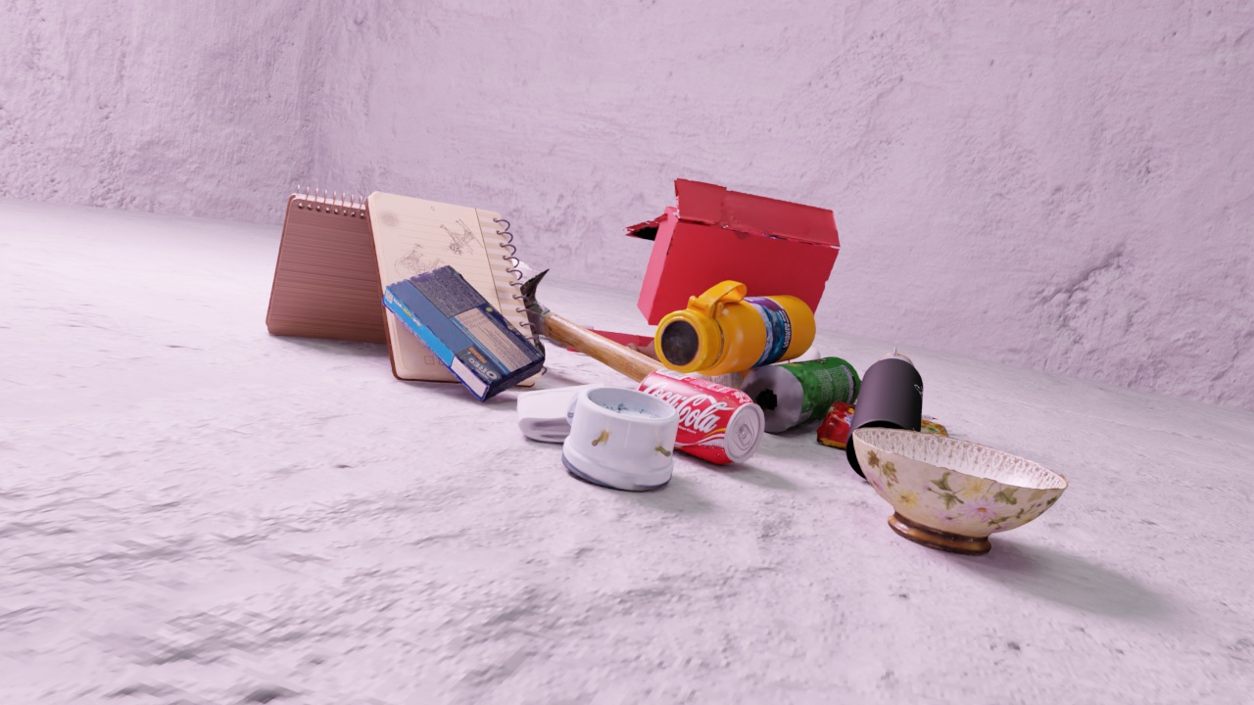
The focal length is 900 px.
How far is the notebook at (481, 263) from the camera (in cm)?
94.7
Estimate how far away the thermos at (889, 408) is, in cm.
87.1
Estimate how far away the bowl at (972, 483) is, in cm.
64.1
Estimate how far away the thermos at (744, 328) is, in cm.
93.5
